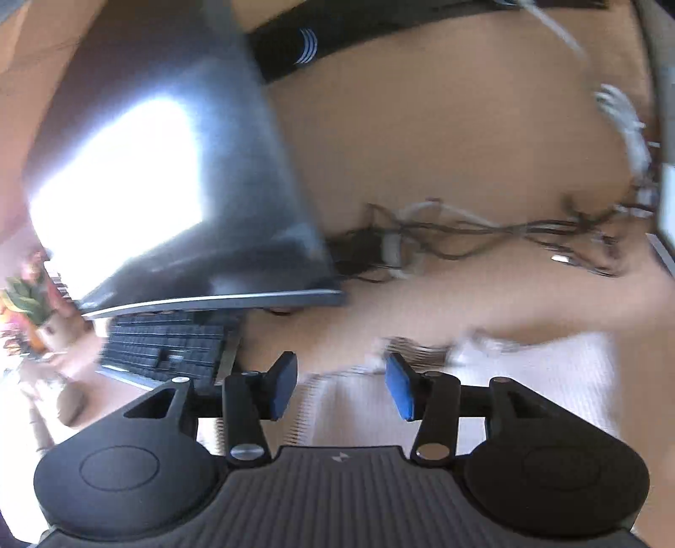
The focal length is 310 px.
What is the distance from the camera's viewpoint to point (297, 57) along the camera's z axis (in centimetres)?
31.4

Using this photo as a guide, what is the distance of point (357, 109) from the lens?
356 mm

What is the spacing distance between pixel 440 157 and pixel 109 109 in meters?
0.41

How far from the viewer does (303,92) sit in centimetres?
35.8

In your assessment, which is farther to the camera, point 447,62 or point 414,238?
point 414,238

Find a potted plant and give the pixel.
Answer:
(25, 295)

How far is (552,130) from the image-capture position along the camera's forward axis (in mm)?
289

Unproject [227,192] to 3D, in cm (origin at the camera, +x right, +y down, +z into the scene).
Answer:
(-9.8, -7.8, 24.5)

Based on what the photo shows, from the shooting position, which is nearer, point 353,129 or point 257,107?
point 257,107

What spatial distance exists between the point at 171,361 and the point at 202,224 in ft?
0.80

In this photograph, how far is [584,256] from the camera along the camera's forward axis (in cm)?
30.3

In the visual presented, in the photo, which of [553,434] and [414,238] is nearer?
[553,434]

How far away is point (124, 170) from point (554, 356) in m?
0.47

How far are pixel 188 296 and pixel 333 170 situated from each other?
25.9 centimetres

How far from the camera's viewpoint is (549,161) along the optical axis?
0.32 metres

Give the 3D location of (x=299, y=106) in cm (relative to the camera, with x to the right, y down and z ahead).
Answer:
(-5.9, -23.8, 37.2)

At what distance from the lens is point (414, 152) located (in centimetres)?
37.3

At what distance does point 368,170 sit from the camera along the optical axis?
0.41m
